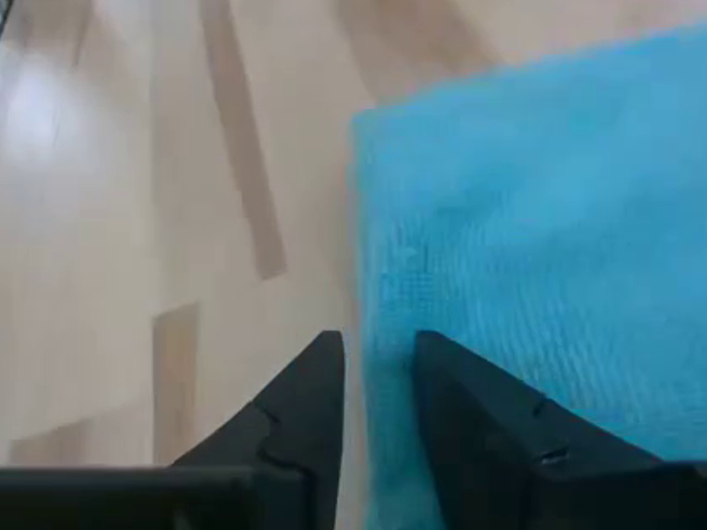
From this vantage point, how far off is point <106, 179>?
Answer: Approximately 8.3 in
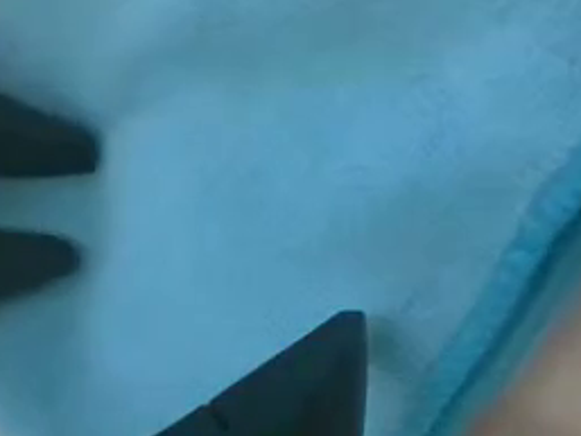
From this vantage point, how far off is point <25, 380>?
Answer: Approximately 6.7 in
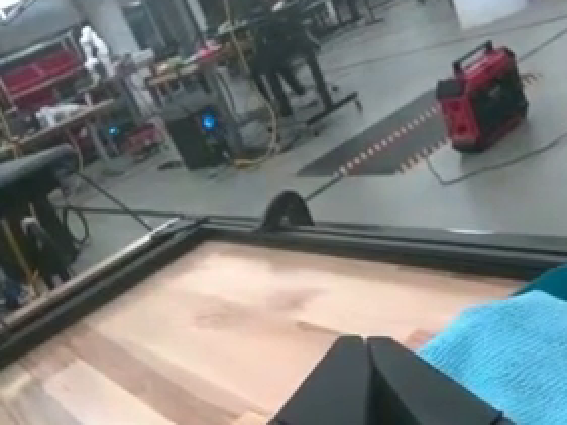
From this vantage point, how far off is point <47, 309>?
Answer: Approximately 31.0 in
